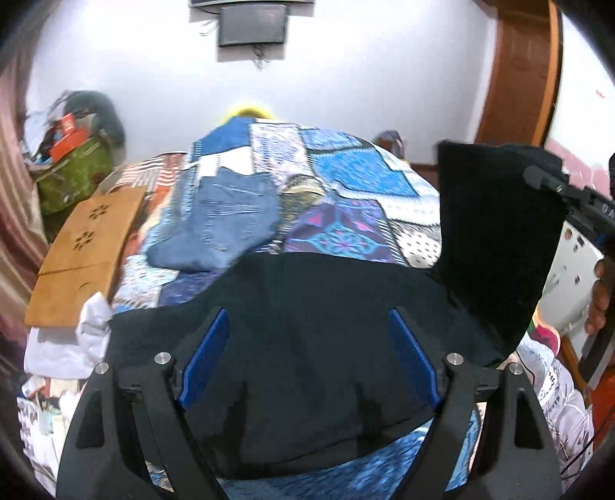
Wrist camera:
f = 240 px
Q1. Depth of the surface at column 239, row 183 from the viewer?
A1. 21.3 in

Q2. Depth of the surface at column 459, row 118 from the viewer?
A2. 64.1 in

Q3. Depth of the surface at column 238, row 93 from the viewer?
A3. 46.7 in

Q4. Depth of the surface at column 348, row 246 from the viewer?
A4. 14.6 in

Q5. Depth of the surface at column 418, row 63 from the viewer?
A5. 48.2 in

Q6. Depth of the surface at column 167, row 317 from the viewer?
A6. 9.5 in

